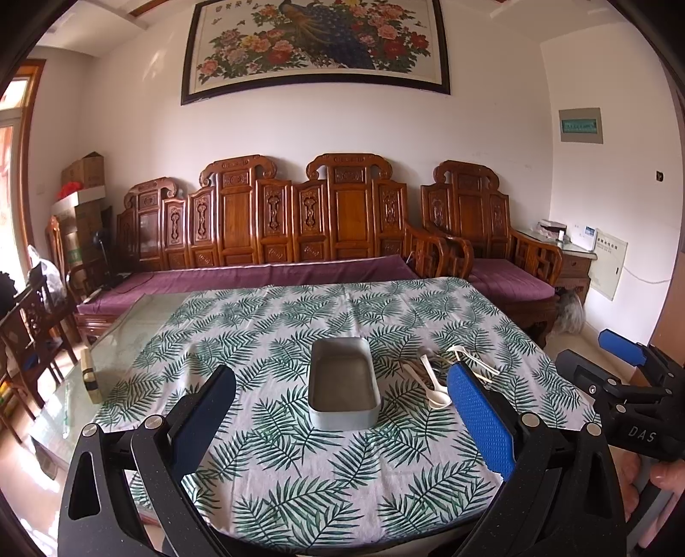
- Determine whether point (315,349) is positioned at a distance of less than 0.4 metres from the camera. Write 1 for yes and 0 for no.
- 0
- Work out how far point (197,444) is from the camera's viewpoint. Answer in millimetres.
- ~73 millimetres
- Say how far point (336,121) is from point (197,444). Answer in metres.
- ~1.715 metres
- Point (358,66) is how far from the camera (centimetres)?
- ~120.9 centimetres
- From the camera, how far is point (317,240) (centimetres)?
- ~155.6 centimetres
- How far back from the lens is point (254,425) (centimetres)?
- ~41.3 centimetres
